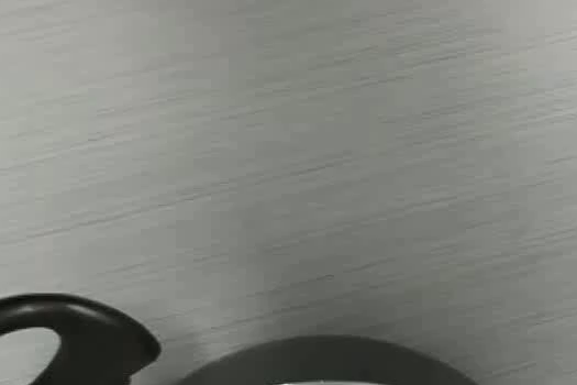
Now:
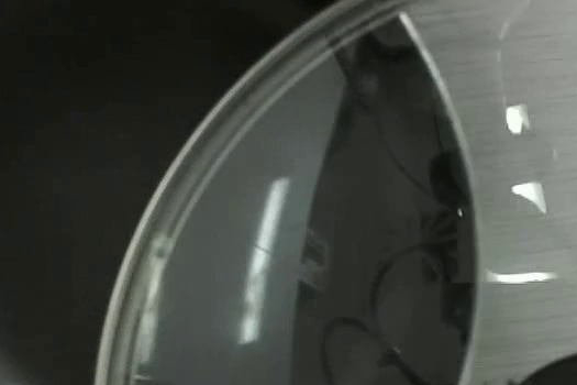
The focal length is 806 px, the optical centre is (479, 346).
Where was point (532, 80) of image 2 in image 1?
out of view
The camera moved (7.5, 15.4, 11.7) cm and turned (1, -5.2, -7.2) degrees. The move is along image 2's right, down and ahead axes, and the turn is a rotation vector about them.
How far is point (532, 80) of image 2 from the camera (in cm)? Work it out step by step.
Match in image 1: out of view, so can't triangulate
Estimated depth ≈ 32.6 cm
